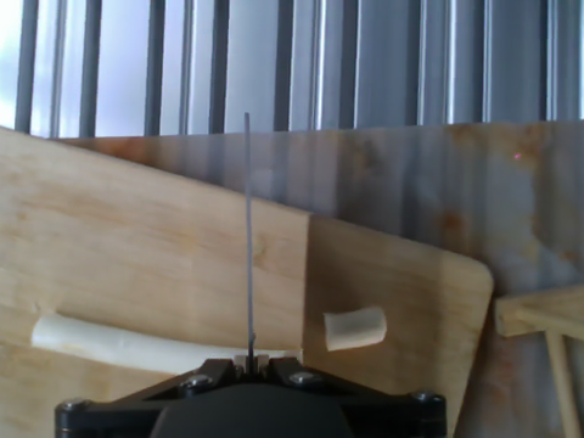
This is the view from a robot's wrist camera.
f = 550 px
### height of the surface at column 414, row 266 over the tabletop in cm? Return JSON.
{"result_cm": 1.8}

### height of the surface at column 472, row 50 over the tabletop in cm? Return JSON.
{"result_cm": 0.0}

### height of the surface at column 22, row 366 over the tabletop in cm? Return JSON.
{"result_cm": 1.7}

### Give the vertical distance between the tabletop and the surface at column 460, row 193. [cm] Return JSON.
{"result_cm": 0.0}

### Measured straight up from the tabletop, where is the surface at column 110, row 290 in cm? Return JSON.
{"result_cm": 1.7}

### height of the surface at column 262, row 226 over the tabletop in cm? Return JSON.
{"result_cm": 1.8}

